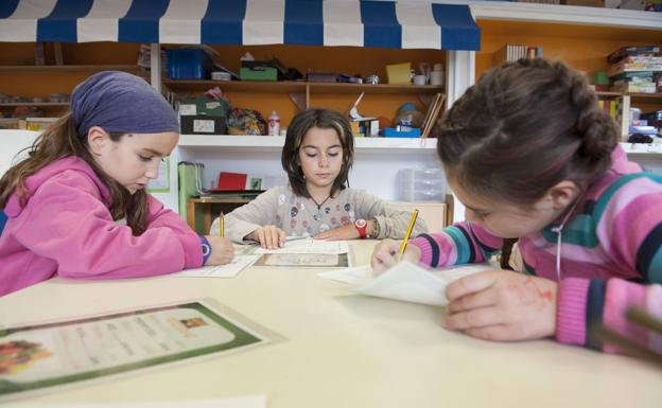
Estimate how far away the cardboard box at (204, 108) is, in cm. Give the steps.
Edges: (178, 105), (229, 108)
True span ≈ 37.2 cm
Span in pixels = √((229 - 178)² + (108 - 105)²) = 51 px
Focal length ≈ 400 px
Depth = focal length · true span / span in pixels = 400 · 37.2 / 51 = 291.8 cm
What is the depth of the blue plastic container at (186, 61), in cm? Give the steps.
Edges: (165, 63), (212, 63)
True span ≈ 34.3 cm
Span in pixels = 212 - 165 = 47 px
Depth = focal length · true span / span in pixels = 400 · 34.3 / 47 = 291.9 cm
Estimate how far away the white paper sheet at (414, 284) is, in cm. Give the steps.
Edges: (319, 275), (490, 267)
True span ≈ 19.9 cm
Span in pixels = √((490 - 319)² + (275 - 267)²) = 171 px
Depth = focal length · true span / span in pixels = 400 · 19.9 / 171 = 46.5 cm
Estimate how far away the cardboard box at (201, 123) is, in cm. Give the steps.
Edges: (180, 124), (227, 124)
True span ≈ 33.9 cm
Span in pixels = 227 - 180 = 47 px
Depth = focal length · true span / span in pixels = 400 · 33.9 / 47 = 288.5 cm
